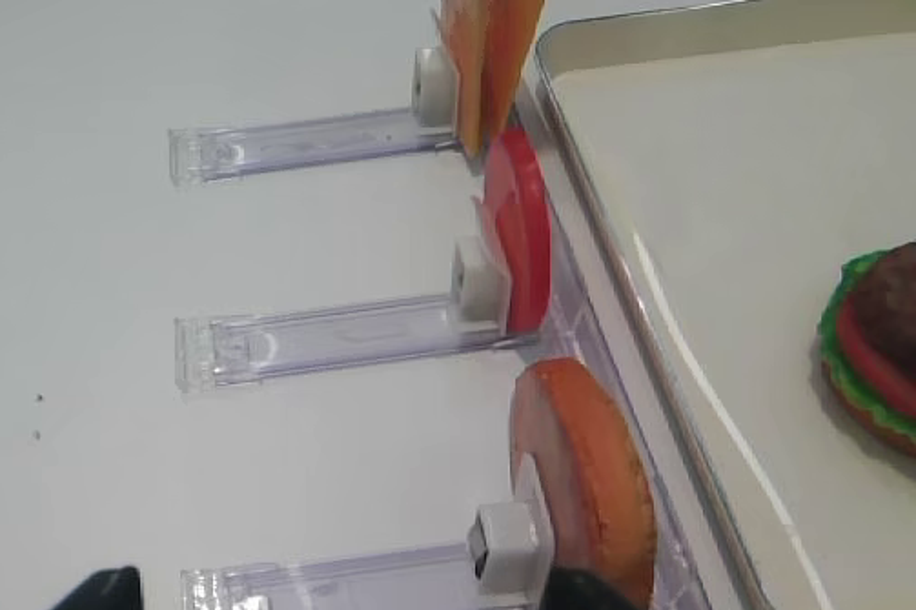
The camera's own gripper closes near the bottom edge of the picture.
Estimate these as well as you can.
| side offset from the gripper to the tomato slice located at (x=876, y=372) | Right by 0.201 meters |
| the tomato slice located at (x=876, y=372) along-axis offset from the jaw tips | 0.209 meters |
